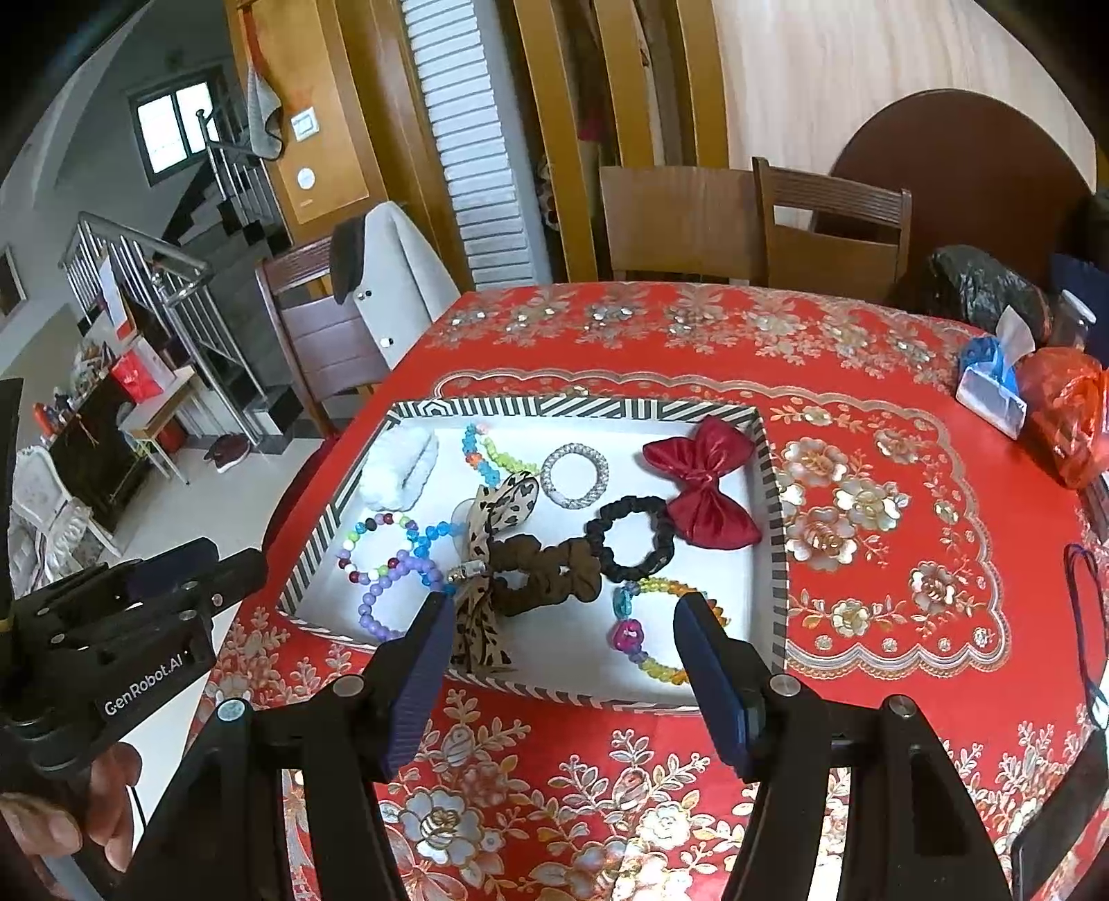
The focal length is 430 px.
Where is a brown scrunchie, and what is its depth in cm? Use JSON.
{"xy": [548, 586], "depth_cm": 25.8}
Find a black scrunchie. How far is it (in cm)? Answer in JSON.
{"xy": [629, 504], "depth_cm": 29.6}
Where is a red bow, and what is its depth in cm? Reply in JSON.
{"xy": [706, 518], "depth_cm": 27.2}
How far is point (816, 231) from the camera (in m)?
0.811
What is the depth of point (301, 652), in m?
0.266
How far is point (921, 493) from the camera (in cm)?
26.7
